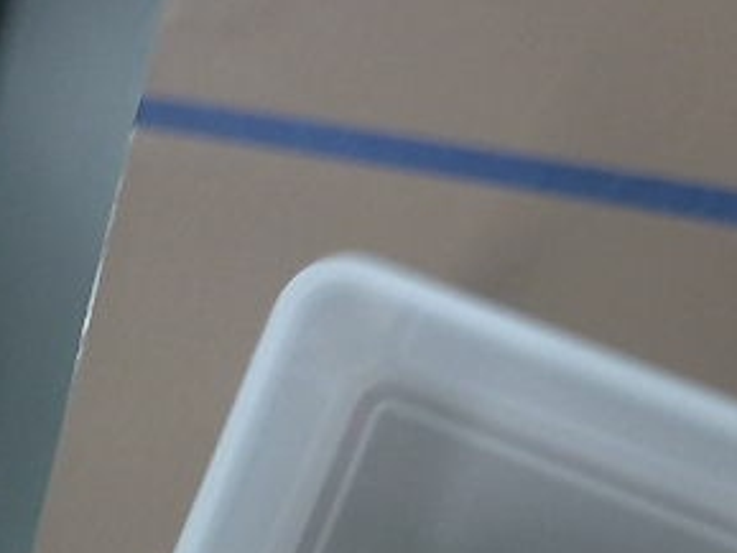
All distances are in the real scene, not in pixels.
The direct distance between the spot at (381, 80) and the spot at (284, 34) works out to 0.032 meters.
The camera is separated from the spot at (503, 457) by 0.322 meters.
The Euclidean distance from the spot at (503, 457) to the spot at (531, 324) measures 0.038 meters.
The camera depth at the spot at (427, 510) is 0.322 meters.
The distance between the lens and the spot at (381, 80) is 0.349 meters.
